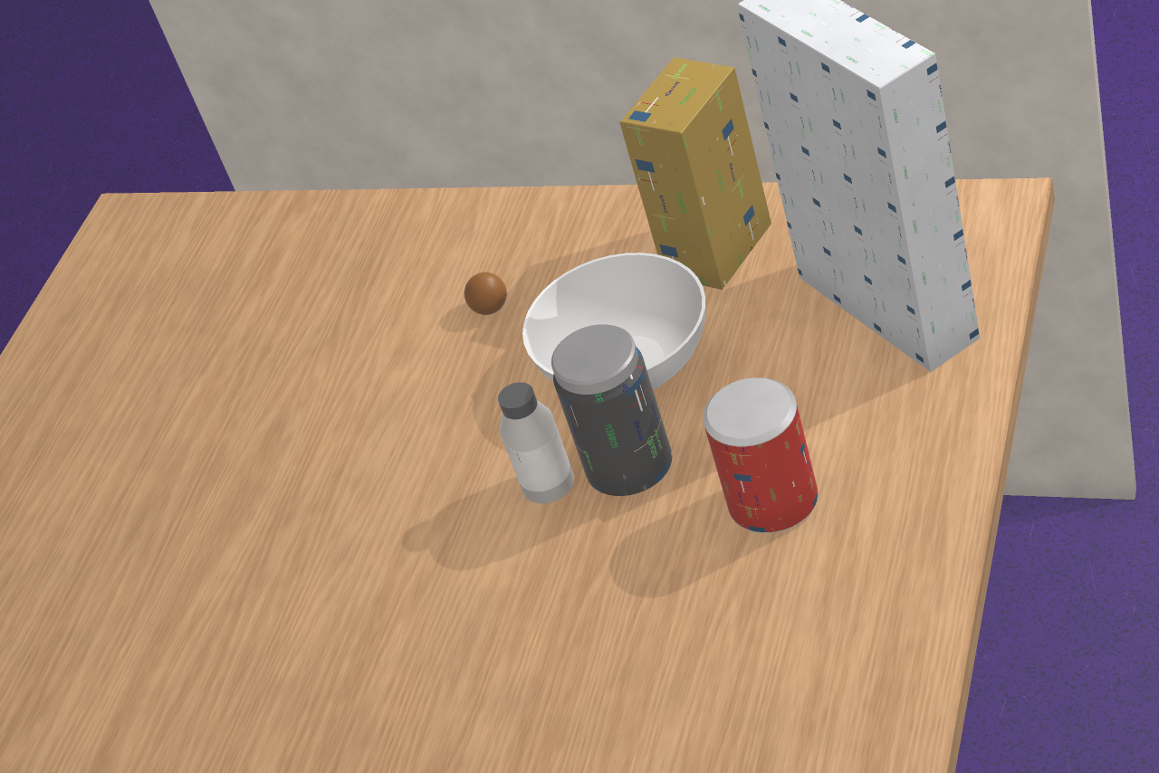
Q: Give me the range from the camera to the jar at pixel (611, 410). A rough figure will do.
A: About 1.7 metres.
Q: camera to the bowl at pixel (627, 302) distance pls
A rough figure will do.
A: About 1.9 metres.
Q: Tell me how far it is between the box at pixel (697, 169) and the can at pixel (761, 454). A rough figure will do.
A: About 0.3 metres.
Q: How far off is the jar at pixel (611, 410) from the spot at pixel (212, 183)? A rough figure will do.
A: About 1.9 metres.
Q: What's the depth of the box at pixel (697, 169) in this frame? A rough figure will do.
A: About 1.8 metres.
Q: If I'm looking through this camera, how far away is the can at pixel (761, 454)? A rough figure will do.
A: About 1.6 metres.
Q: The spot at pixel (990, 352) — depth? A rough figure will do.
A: About 1.8 metres.
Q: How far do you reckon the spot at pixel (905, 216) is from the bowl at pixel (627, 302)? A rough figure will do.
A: About 0.3 metres.
